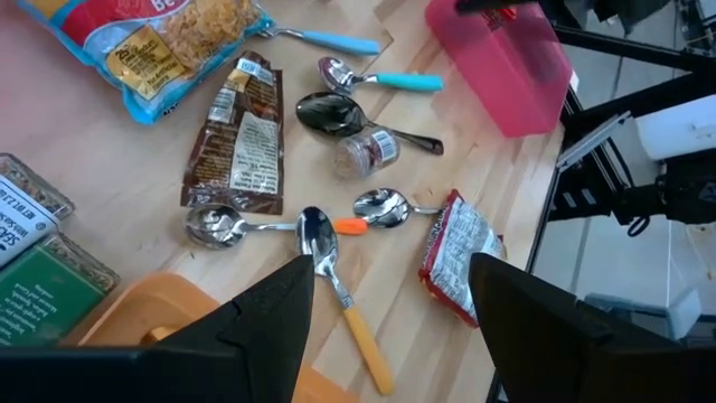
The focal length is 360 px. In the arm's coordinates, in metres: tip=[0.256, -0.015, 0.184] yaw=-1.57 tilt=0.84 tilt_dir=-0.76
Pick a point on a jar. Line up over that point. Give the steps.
Jar: pixel (369, 150)
Spot straight below the gripper: (210, 279)
Offset right in the image ~ 0.121 m
Offset up in the image ~ 0.117 m
Image right, in the arm's axes = (cos(yaw), sin(yaw)) = (cos(-1.57), sin(-1.57)) = (0.001, -1.000)
Image up, in the arm's axes = (-sin(yaw), cos(yaw)) = (1.000, 0.001)
Move = offset right * image right + offset up * image up = 0.121 * (0.001, -1.000) + 0.117 * (1.000, 0.001) = (0.117, -0.121) m
Target = tip + move = (0.256, -0.015) + (0.117, -0.121) = (0.373, -0.136) m
Length of the move = sqrt(0.117**2 + (-0.121)**2) = 0.168 m
Lined up to begin with (within 0.02 m)? 0.168 >= 0.02, so no
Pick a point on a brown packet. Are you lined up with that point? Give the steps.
Brown packet: pixel (235, 167)
Spot straight below the gripper: (210, 279)
Offset right in the image ~ 0.010 m
Offset up in the image ~ 0.088 m
Image right, in the arm's axes = (cos(yaw), sin(yaw)) = (cos(-1.57), sin(-1.57)) = (0.001, -1.000)
Image up, in the arm's axes = (-sin(yaw), cos(yaw)) = (1.000, 0.001)
Move = offset right * image right + offset up * image up = 0.010 * (0.001, -1.000) + 0.088 * (1.000, 0.001) = (0.088, -0.010) m
Target = tip + move = (0.256, -0.015) + (0.088, -0.010) = (0.344, -0.025) m
Length of the move = sqrt(0.088**2 + (-0.010)**2) = 0.089 m
Lined up (within 0.02 m)? 0.089 >= 0.02, so no
